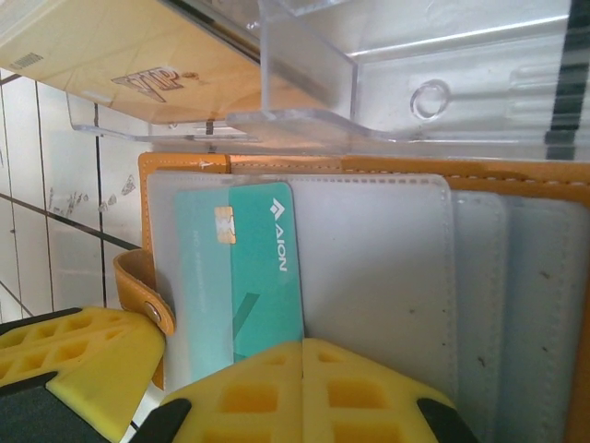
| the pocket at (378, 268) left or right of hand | right |
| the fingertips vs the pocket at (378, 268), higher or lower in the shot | lower |
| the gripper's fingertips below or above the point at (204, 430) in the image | above |
